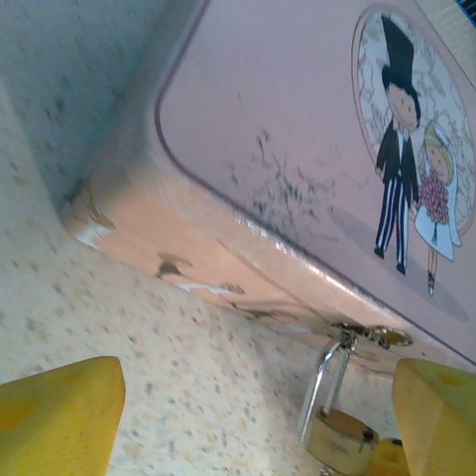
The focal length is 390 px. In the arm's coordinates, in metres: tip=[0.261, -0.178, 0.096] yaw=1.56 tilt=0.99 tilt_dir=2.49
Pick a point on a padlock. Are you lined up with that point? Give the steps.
Padlock: pixel (336, 438)
Spot straight below the gripper: (113, 362)
Offset right in the picture ≈ 0.093 m
Offset up in the picture ≈ -0.035 m
Picture right, in the arm's axes = (cos(yaw), sin(yaw)) = (cos(1.56), sin(1.56)) = (0.011, 1.000)
Picture up, in the arm's axes = (-sin(yaw), cos(yaw)) = (-1.000, 0.011)
Move = offset right × picture right + offset up × picture up = 0.093 × (0.011, 1.000) + (-0.035) × (-1.000, 0.011) = (0.036, 0.093) m
New position = tip + move = (0.261, -0.178) + (0.036, 0.093) = (0.297, -0.085) m
Distance to move = √(0.036² + 0.093²) = 0.100 m
Lined up (within 0.02 m)? 0.100 ≥ 0.02, so no
